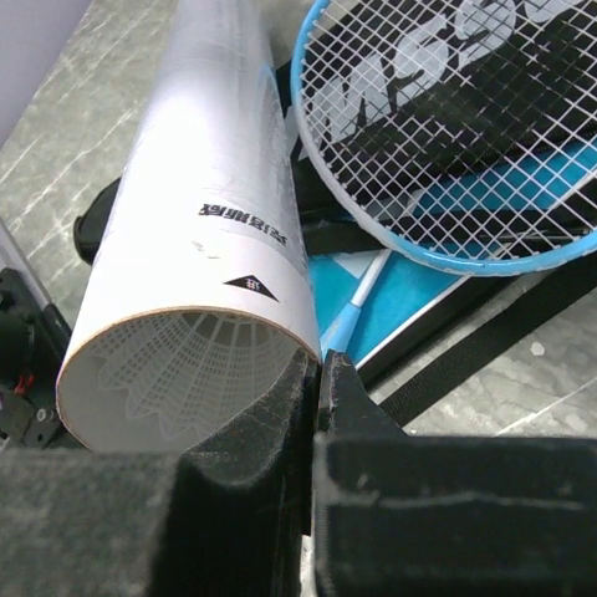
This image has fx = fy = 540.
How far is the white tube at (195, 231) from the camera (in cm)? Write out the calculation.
Actual size ≈ 6.0 cm
Edge pixels: (112, 206), (306, 265)
Apparent size = √((306 − 112)² + (265 − 206)²) = 203 px
Depth = focal length × actual size / apparent size = 540 × 6.0 / 203 = 16.0 cm
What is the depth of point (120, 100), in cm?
52.5
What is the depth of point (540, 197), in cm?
27.1
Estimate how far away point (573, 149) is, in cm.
26.6
